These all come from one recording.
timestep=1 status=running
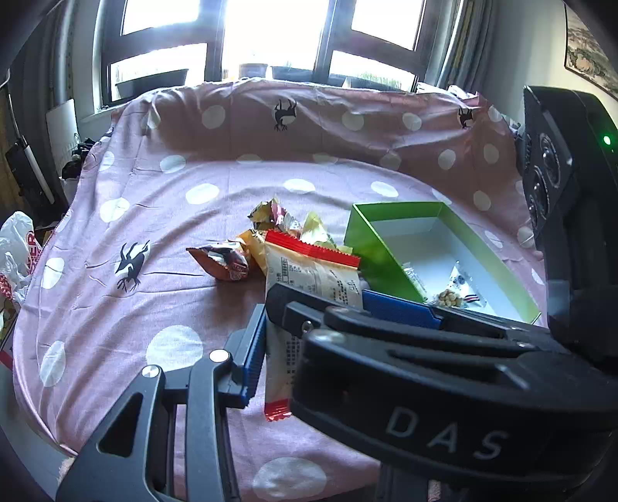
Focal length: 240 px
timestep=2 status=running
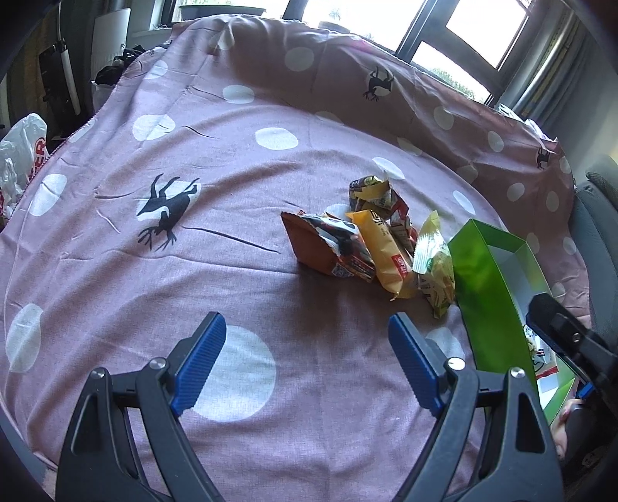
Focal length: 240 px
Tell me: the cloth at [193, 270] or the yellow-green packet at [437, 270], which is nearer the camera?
cloth
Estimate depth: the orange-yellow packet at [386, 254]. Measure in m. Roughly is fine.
0.18
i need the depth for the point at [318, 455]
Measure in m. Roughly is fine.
0.11
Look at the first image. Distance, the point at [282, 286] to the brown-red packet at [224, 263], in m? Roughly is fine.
0.17
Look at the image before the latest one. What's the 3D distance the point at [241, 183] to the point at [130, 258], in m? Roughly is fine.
0.26
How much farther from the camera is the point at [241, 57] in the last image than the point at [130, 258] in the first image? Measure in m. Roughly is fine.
0.09
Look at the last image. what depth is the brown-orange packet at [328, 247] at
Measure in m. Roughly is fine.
0.16
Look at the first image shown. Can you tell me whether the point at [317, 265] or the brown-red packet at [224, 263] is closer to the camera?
point at [317, 265]
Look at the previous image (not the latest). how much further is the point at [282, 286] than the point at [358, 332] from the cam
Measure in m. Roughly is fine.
0.04
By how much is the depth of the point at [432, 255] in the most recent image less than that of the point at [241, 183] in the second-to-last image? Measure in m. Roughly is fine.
0.25
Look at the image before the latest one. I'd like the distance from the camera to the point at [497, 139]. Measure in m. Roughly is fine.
0.55
